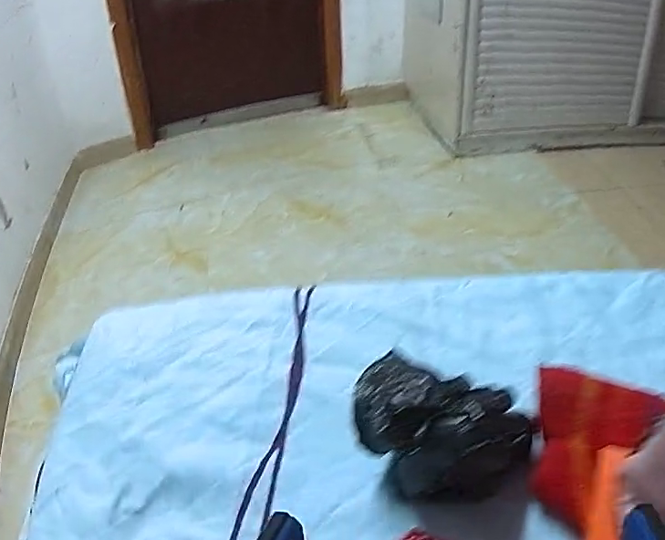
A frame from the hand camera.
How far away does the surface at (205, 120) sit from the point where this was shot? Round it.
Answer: ~236 centimetres
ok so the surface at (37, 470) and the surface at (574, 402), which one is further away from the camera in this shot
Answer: The surface at (37, 470)
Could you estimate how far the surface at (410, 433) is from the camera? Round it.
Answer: ~17 centimetres
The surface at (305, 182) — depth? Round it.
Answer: ~191 centimetres
